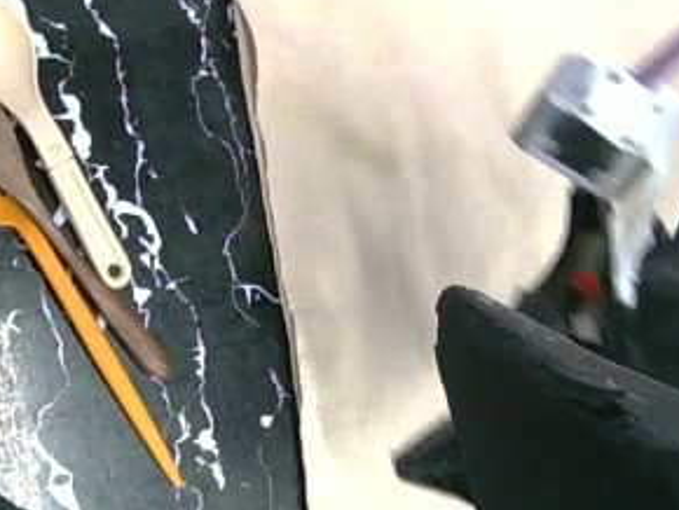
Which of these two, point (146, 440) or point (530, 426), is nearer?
point (530, 426)

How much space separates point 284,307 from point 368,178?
0.259ft

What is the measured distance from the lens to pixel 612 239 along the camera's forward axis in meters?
0.33

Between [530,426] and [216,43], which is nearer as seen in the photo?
[530,426]

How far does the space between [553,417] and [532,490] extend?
0.48 inches

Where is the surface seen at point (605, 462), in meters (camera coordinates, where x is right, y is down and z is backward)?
(0.026, 0.021, -0.100)

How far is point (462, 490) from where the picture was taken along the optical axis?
383 mm

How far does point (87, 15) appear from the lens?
382mm

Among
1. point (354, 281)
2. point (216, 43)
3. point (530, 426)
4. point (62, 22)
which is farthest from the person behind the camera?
point (354, 281)

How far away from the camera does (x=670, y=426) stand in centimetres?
9.6

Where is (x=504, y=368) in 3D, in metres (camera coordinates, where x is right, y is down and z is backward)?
(0.021, 0.015, -0.128)

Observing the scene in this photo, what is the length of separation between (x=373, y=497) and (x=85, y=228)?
0.19 m

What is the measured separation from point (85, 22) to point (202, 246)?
0.11m

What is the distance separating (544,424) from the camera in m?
0.12

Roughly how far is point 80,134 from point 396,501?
0.23m

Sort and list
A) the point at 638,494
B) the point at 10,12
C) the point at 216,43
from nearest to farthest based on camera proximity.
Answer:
the point at 638,494
the point at 10,12
the point at 216,43

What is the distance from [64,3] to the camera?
14.80 inches

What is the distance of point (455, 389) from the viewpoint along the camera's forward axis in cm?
14.9

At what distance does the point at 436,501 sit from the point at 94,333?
195mm

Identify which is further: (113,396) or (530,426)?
(113,396)

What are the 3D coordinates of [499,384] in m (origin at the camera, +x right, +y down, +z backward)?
(0.021, 0.017, -0.129)

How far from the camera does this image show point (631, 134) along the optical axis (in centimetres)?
30.0

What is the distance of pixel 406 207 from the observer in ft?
1.53
